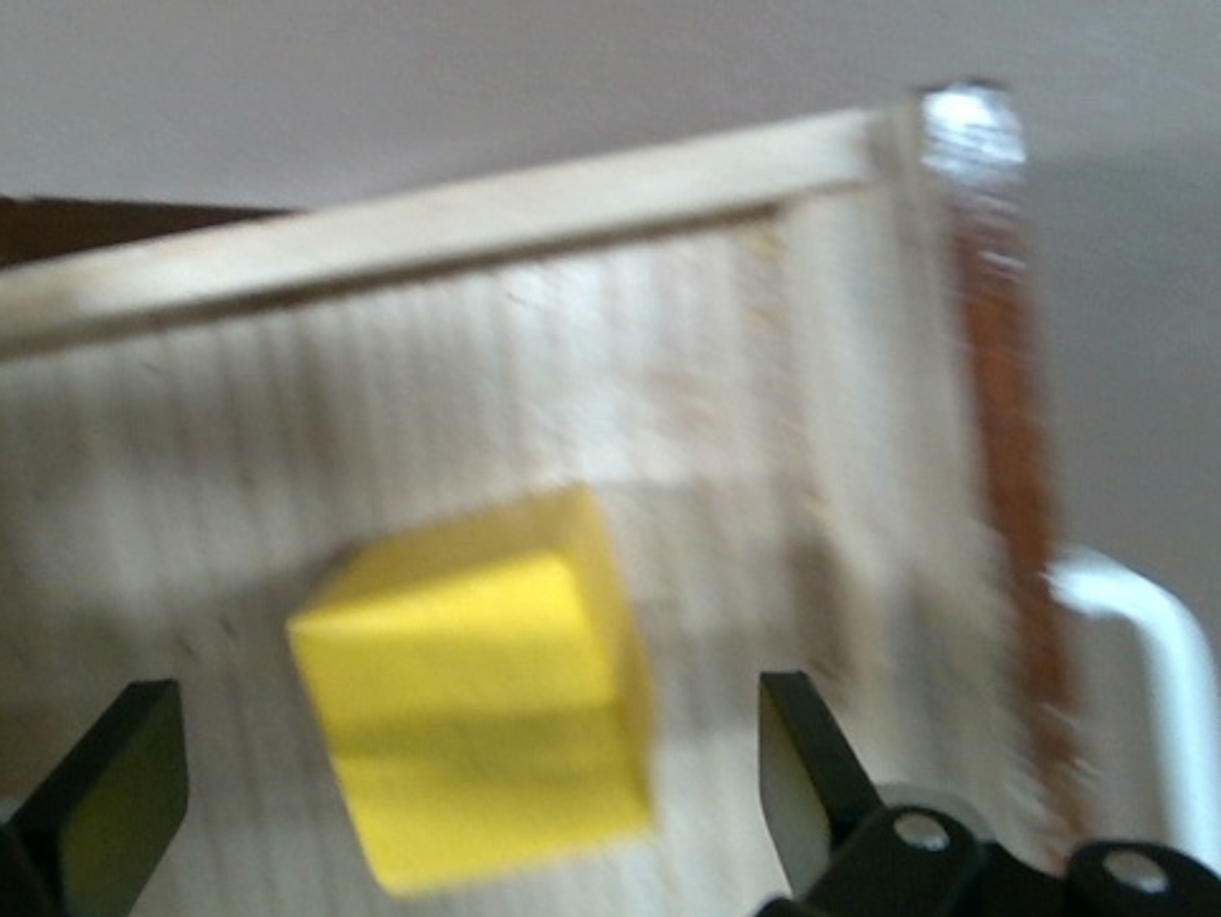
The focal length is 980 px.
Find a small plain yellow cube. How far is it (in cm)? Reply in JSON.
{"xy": [477, 690], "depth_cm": 14.9}
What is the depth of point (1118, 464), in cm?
29.1
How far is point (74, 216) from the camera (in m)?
0.182
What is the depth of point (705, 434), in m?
0.190
